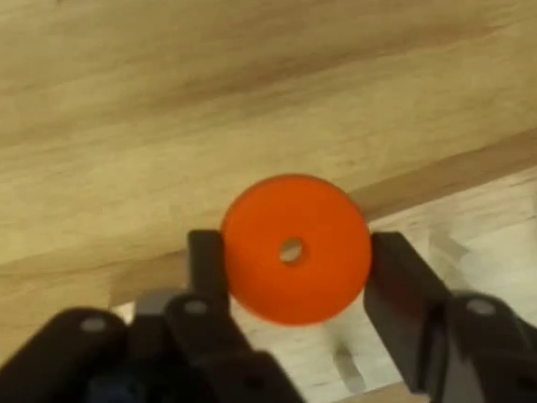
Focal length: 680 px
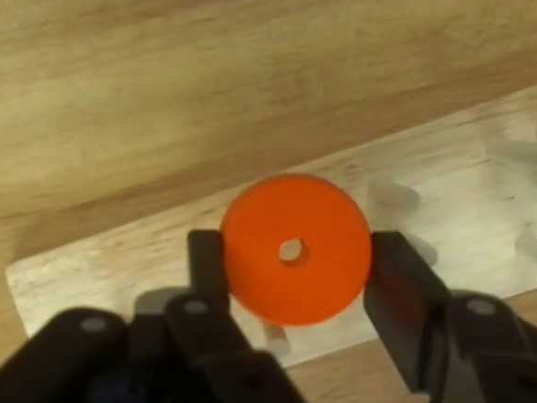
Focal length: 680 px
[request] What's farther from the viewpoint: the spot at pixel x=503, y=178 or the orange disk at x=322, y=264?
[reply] the spot at pixel x=503, y=178
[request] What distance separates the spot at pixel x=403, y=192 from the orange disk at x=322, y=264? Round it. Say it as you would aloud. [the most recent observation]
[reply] five centimetres
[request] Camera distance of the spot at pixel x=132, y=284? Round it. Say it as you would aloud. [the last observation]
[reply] nineteen centimetres
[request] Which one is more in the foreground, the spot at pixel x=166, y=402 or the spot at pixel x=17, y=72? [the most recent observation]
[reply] the spot at pixel x=166, y=402
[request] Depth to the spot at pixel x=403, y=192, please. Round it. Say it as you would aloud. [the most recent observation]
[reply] twenty centimetres
